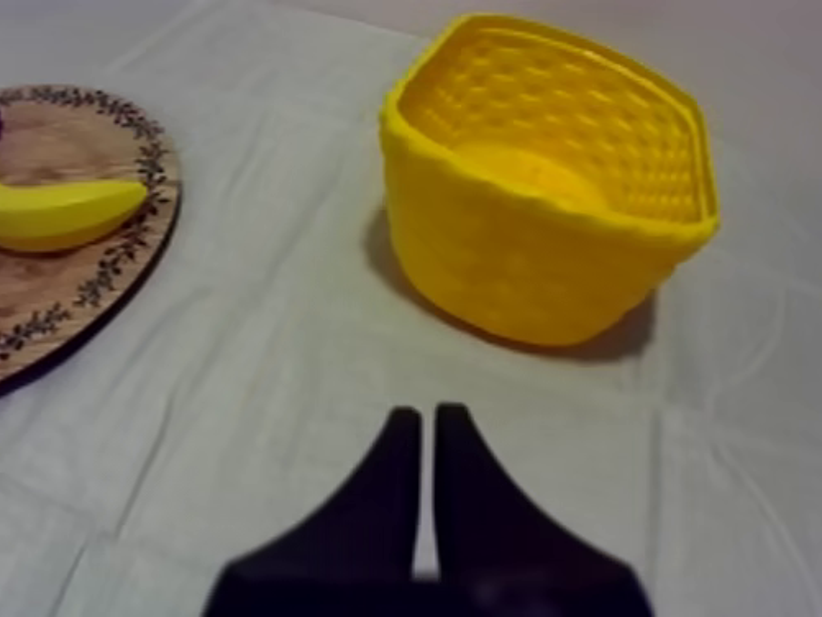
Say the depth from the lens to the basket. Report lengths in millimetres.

273 mm

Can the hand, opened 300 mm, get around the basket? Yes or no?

Yes

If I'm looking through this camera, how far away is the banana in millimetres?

295 mm

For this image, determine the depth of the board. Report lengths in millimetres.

290 mm

